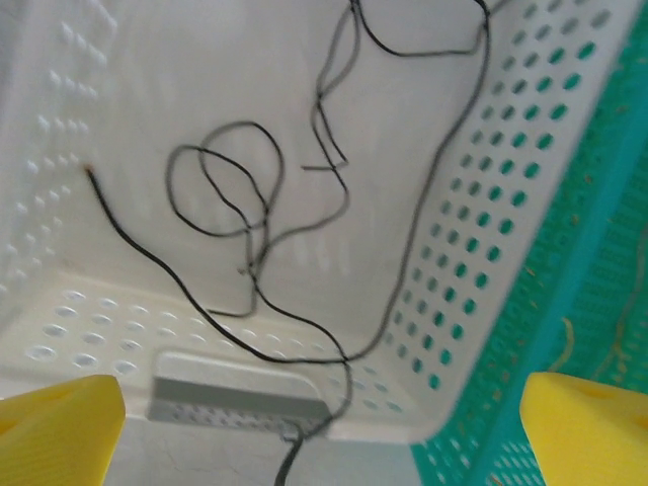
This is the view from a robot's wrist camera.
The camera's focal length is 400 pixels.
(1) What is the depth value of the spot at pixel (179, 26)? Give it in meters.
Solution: That's 0.187 m.
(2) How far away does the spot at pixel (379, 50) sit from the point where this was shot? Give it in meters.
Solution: 0.220 m, roughly.
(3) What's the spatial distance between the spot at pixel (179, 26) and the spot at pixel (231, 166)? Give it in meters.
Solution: It comes to 0.070 m.
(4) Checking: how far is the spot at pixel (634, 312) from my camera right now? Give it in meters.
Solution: Depth: 0.344 m.
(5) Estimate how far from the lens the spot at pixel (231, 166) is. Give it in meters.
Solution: The depth is 0.213 m.
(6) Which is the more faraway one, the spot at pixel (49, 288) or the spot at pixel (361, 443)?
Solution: Looks like the spot at pixel (361, 443).
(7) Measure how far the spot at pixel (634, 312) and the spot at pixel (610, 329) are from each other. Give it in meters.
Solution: Roughly 0.025 m in a straight line.
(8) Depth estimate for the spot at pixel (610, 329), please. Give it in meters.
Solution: It's about 0.346 m away.
